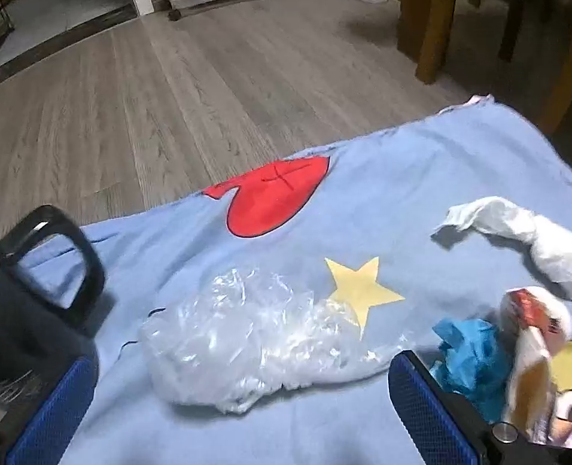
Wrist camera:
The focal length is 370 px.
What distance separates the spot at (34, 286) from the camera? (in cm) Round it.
approx. 15 centimetres
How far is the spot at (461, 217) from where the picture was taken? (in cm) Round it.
approx. 22 centimetres
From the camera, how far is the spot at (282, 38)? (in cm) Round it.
approx. 90 centimetres
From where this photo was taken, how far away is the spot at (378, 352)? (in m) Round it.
approx. 0.19 metres
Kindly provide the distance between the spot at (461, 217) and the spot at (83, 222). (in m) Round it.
approx. 0.58 metres
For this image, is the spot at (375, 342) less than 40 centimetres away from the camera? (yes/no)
yes
